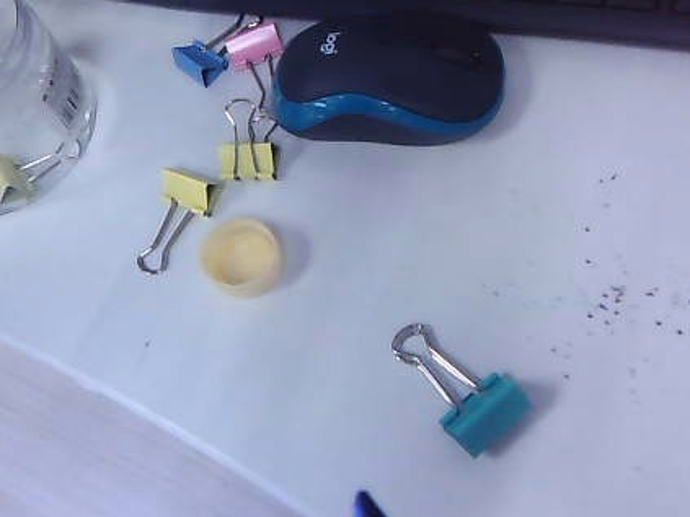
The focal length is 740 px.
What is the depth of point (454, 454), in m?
0.249
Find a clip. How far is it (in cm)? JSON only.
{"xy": [480, 421], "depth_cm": 24.0}
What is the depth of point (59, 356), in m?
0.317
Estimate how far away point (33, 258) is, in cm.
34.9
